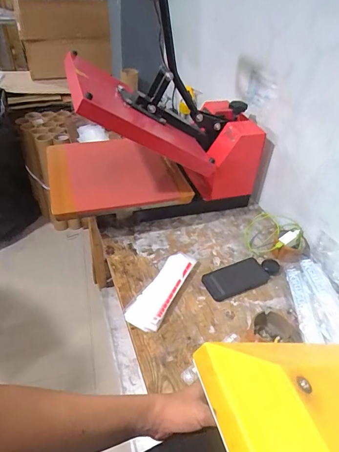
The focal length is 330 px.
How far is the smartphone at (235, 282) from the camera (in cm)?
86.3
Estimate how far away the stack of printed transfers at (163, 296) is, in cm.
83.0
